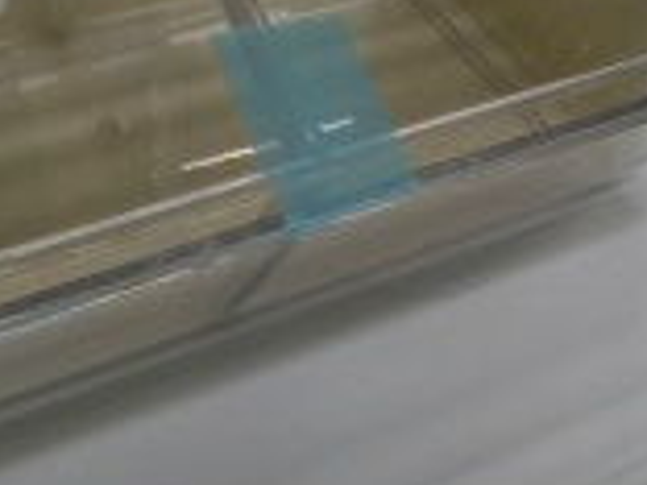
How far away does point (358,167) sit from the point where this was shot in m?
Roughly 0.124 meters from the viewpoint.

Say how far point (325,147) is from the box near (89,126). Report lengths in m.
I'd say 0.145 meters.

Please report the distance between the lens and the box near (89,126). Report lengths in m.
Depth: 0.253 meters.

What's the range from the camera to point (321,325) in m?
Roughly 0.214 meters from the viewpoint.

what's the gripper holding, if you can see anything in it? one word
Nothing

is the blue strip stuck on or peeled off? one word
Stuck

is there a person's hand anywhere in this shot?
No, there's no hand in view.

